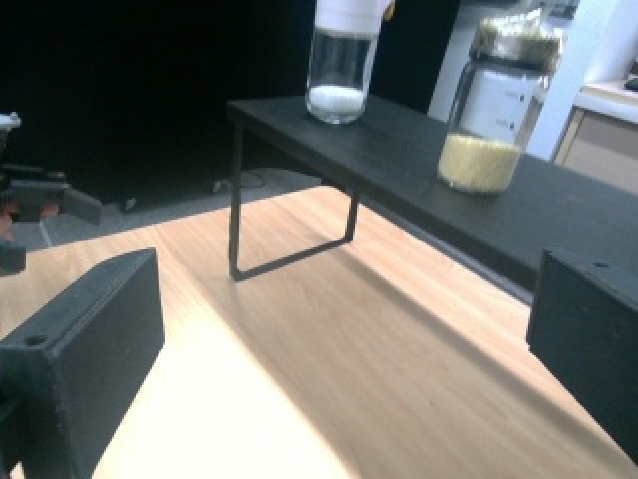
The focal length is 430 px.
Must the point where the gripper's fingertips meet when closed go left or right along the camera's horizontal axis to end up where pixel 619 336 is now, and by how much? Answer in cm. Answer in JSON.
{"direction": "right", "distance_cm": 4.6}

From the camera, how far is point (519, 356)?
22.09 inches

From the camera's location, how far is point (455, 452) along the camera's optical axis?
428 millimetres

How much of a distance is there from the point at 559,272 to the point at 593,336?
0.014 meters

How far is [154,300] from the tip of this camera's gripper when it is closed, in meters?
0.046

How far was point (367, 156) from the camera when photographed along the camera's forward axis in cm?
37.0

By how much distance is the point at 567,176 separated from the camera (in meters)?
0.391

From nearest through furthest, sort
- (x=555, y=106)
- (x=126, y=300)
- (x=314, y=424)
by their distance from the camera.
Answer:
(x=126, y=300) → (x=314, y=424) → (x=555, y=106)

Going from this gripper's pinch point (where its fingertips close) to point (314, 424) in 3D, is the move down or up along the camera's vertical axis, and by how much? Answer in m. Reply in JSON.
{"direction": "down", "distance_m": 0.179}

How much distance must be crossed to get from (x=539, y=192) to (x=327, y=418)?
0.292 meters

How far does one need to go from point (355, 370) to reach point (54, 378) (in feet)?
1.547

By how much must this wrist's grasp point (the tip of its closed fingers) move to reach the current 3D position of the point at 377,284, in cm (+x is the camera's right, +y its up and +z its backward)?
(8.2, -6.1, -54.6)

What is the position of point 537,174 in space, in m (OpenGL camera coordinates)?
(0.193, 0.057, -0.387)

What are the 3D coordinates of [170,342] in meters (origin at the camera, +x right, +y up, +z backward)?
(-0.175, -0.121, -0.505)

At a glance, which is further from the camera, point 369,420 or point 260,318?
point 260,318

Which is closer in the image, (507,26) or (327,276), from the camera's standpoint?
(507,26)

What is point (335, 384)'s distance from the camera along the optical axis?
484 millimetres

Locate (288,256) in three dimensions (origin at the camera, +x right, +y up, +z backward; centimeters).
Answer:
(-4.9, -2.7, -68.9)

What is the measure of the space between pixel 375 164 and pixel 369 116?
0.152m

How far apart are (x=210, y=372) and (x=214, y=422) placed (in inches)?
2.53

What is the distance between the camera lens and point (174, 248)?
674mm

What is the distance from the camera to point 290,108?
47.4cm

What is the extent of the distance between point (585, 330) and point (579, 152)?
1.743m

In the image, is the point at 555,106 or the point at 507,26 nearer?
the point at 507,26

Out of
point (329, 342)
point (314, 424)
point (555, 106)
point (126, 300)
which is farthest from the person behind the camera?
point (555, 106)

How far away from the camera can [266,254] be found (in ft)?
2.270

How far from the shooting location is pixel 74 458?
6.4 centimetres
